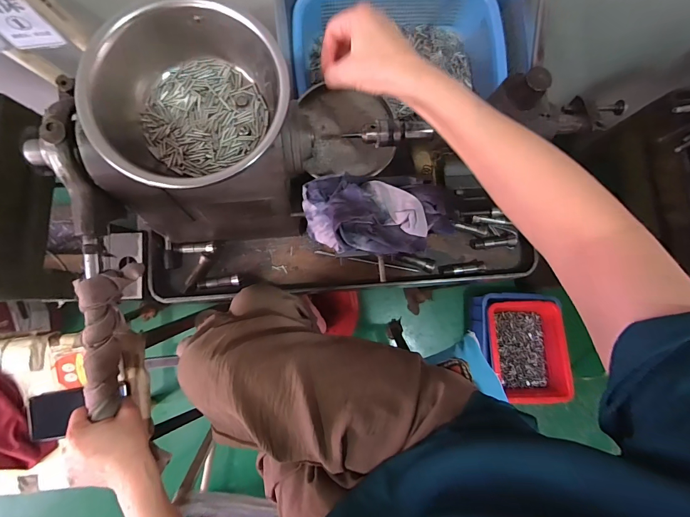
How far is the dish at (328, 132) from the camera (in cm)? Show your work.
Opposite edges: (302, 113), (392, 114)
Physical size: about 12.6 cm
Apparent size = sqrt((392 - 302)^2 + (114 - 113)^2) = 90 px
Focal length: about 350 px
Depth = focal length * physical size / apparent size = 350 * 12.6 / 90 = 49.0 cm
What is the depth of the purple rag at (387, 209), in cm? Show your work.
Opposite edges: (304, 214), (454, 214)
Physical size: about 18.1 cm
Apparent size = 454 - 304 = 150 px
Depth = focal length * physical size / apparent size = 350 * 18.1 / 150 = 42.2 cm
